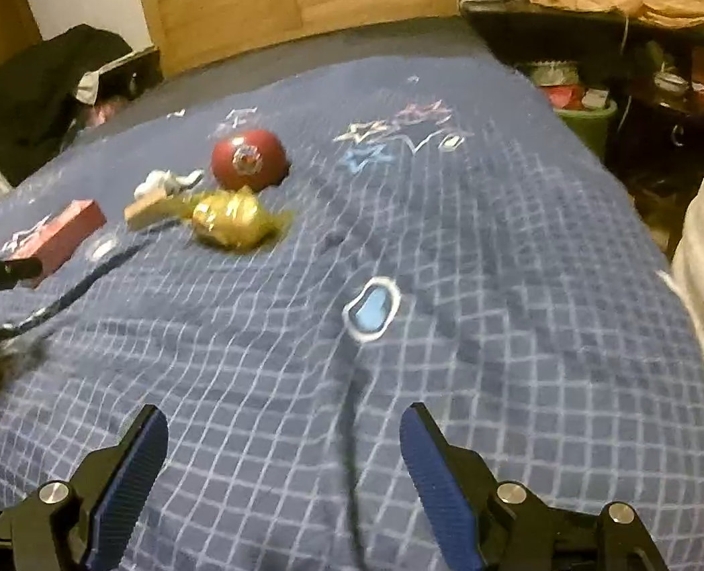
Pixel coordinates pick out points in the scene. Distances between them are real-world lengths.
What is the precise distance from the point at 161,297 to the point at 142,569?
0.20 metres

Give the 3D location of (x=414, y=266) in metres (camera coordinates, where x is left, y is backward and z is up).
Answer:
(-0.037, -0.241, 0.011)

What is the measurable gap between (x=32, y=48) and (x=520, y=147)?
93.49 inches

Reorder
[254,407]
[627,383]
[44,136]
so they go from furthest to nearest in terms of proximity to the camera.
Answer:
[44,136] > [254,407] > [627,383]

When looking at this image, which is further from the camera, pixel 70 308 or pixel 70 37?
pixel 70 37

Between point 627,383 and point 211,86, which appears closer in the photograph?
point 627,383

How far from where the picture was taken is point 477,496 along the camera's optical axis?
0.08m

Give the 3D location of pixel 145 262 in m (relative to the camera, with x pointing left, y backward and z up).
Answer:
(0.186, -0.341, 0.022)

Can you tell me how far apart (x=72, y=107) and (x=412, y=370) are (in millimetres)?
1989

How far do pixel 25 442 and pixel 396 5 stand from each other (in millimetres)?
1891

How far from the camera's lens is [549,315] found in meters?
0.19

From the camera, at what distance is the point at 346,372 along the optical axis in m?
0.19

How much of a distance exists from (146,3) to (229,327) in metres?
2.21

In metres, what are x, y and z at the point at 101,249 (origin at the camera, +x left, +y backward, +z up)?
(0.269, -0.388, 0.042)

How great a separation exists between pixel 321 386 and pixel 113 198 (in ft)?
1.72

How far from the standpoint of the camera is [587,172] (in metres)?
0.31

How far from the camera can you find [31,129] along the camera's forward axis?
4.340ft

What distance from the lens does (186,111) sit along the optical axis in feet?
3.12

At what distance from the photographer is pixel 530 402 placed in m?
0.16

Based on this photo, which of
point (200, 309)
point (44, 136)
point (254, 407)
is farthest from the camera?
point (44, 136)

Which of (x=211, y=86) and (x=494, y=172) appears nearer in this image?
(x=494, y=172)

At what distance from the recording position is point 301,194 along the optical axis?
36.5cm

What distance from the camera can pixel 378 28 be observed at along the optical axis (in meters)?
1.43
